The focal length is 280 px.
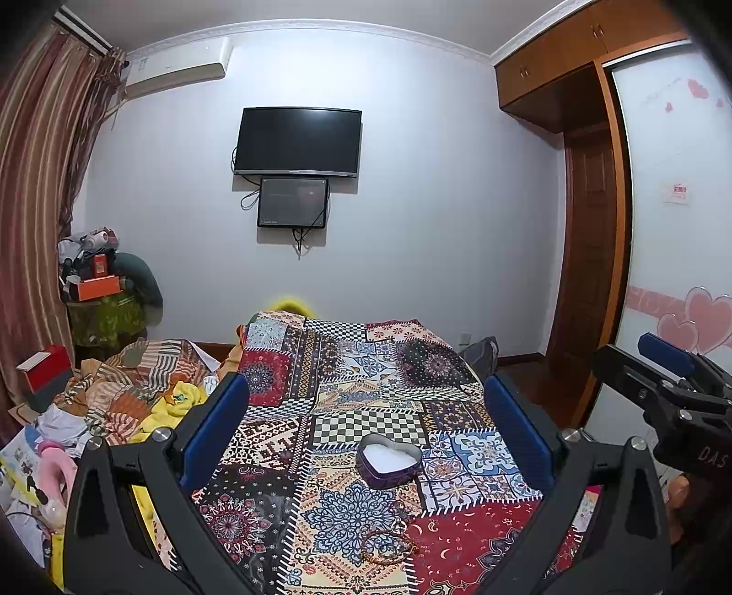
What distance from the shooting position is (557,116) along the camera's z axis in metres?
1.421

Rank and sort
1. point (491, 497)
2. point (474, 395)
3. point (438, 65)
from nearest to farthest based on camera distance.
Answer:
1. point (491, 497)
2. point (474, 395)
3. point (438, 65)

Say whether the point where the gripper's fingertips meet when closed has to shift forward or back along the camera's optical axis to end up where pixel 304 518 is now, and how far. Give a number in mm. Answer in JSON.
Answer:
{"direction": "forward", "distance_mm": 134}

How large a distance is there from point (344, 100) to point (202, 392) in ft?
5.669

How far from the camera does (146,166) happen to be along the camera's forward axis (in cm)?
128.2

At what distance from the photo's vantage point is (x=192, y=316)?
1.556 meters

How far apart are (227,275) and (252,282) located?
6.59 inches

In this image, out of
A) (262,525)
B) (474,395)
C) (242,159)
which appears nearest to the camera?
(262,525)

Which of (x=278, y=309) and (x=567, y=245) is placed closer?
(x=278, y=309)

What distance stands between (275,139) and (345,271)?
0.898 meters

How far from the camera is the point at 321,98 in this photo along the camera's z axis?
142.6 centimetres

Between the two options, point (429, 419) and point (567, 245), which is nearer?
point (429, 419)

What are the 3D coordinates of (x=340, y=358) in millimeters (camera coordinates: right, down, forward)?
(-81, 195, 849)

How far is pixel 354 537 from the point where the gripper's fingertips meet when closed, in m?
0.280

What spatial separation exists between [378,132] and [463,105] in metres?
0.702

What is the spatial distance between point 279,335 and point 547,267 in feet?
6.906

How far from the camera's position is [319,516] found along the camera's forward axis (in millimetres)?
275

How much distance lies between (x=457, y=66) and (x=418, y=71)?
35.9cm

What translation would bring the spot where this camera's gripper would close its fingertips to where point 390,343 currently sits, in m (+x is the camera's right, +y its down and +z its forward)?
(0.087, 0.139, 0.885)

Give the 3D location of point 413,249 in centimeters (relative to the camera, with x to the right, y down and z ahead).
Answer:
(29.2, -28.8, 173.1)

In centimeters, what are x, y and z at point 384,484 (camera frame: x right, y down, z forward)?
(2.4, 26.0, 32.4)

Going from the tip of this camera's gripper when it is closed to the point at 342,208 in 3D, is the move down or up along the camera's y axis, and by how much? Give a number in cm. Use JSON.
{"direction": "up", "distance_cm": 54.4}

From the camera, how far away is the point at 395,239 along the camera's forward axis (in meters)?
1.698

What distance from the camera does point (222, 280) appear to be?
155.2cm

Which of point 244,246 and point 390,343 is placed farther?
point 244,246

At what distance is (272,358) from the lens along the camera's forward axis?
79.3 cm

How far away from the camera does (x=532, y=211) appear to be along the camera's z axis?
1.834 m
